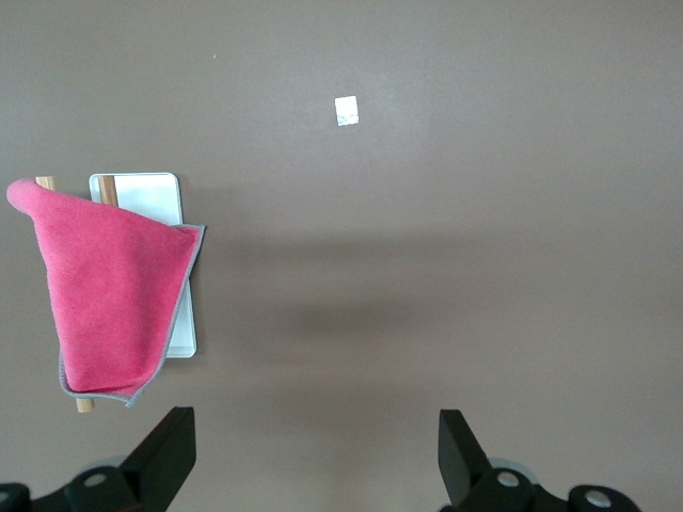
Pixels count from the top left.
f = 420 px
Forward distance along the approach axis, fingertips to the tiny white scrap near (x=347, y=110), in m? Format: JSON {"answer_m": 0.338}
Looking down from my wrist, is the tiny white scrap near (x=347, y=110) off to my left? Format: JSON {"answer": false}
